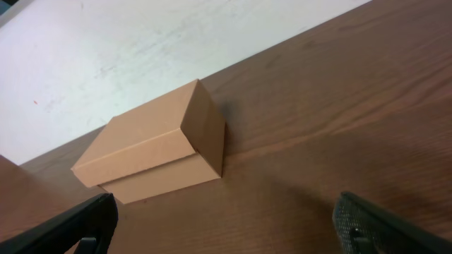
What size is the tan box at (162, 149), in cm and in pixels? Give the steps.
Physical size ≈ 23.9 cm
Endpoints: (85, 184), (224, 121)
Apparent size = √((224 - 85)² + (184 - 121)²) = 153 px
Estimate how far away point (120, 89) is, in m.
0.676
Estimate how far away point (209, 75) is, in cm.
63.1
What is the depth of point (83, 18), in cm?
55.2
